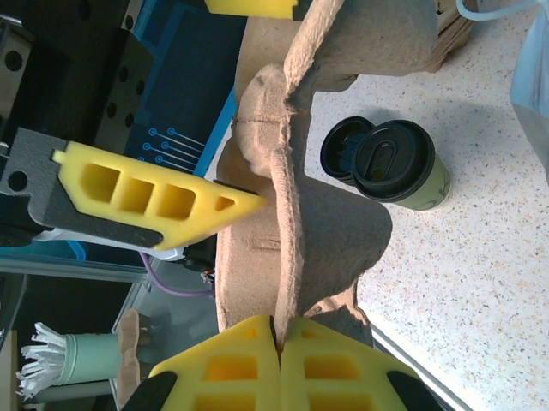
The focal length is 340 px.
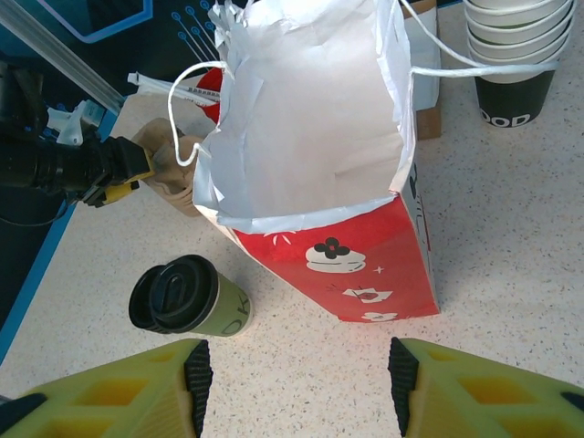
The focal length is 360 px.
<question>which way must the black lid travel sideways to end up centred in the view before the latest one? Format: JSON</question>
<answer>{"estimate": "left"}</answer>
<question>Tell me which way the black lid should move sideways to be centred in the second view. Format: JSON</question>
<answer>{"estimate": "right"}</answer>
